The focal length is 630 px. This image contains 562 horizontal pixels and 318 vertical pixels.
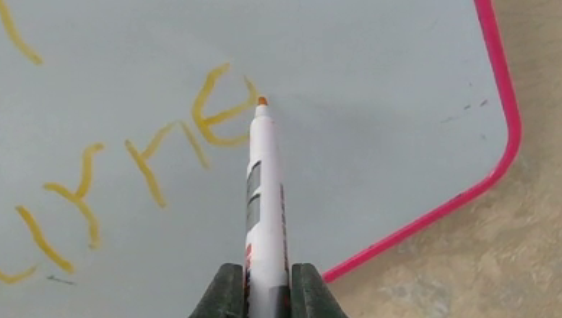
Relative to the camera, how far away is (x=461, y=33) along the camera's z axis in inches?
9.31

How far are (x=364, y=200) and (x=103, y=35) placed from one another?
4.81 inches

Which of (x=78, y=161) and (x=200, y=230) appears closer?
(x=78, y=161)

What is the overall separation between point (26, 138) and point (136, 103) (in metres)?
0.038

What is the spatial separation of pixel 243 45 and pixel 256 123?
1.33 inches

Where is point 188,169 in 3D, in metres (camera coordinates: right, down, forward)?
(-0.034, 0.004, 0.230)

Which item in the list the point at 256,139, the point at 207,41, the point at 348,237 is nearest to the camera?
the point at 256,139

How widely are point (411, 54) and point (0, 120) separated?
144mm

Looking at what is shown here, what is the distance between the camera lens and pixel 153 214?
23.5 cm

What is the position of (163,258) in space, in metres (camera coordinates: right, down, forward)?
(-0.046, 0.039, 0.245)

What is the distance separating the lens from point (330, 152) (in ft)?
0.803

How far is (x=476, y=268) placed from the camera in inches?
11.22

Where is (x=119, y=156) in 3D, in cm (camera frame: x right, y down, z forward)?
(-5.7, -0.1, 22.1)

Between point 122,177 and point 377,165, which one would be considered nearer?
point 122,177

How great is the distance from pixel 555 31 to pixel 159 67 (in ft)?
0.667

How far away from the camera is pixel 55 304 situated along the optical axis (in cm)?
24.1

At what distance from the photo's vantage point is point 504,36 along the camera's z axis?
0.315 metres

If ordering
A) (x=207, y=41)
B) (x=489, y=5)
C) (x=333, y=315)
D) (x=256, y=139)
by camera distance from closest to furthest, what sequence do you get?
(x=333, y=315) → (x=256, y=139) → (x=207, y=41) → (x=489, y=5)

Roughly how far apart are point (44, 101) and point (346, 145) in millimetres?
110

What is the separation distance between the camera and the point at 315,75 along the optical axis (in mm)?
228

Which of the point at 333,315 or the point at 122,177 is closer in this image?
the point at 333,315

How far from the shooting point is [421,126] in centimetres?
25.1

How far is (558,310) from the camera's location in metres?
0.273
